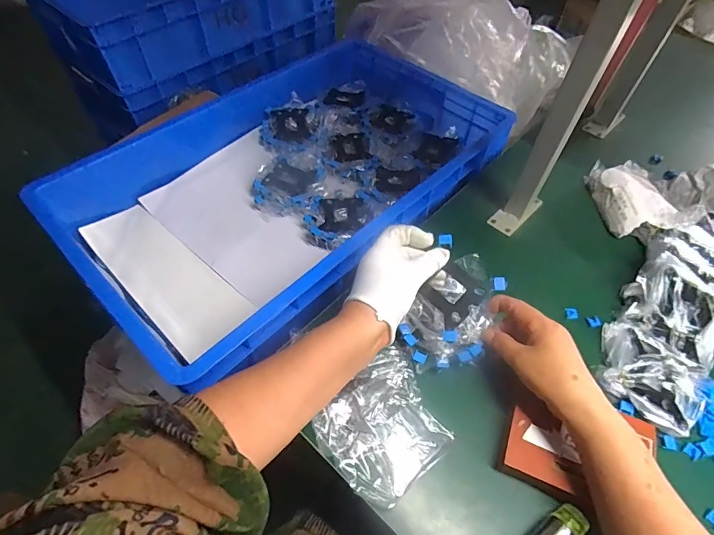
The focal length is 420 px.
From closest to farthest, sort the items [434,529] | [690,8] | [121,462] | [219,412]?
1. [121,462]
2. [219,412]
3. [434,529]
4. [690,8]

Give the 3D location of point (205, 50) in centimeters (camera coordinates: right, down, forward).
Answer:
(-34.6, -49.6, 95.4)

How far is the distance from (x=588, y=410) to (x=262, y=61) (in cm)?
105.8

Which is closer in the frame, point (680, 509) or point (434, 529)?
point (680, 509)

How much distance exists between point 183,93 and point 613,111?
0.890m

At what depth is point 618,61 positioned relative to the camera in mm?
694

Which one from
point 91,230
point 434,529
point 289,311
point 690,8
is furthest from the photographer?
point 690,8

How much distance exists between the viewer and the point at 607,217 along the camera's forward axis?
623 millimetres

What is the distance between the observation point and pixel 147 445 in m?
0.339

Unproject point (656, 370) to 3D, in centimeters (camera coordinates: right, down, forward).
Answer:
(33.6, 11.6, 47.0)

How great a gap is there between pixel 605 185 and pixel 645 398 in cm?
32.8

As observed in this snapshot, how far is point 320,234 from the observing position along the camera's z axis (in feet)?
2.008

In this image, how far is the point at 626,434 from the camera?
35.5 centimetres

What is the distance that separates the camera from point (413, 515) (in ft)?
1.330

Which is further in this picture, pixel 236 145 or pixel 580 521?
pixel 236 145

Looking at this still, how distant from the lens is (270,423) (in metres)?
0.374

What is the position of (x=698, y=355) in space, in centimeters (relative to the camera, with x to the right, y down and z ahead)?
(40.0, 10.3, 49.0)

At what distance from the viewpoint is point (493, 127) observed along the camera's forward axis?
0.686 meters

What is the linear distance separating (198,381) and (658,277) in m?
0.541

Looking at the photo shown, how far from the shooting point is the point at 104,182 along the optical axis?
0.626 metres

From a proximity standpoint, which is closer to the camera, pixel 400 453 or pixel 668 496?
pixel 668 496

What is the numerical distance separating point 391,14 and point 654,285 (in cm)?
69.6

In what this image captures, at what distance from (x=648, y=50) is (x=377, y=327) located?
0.658 meters
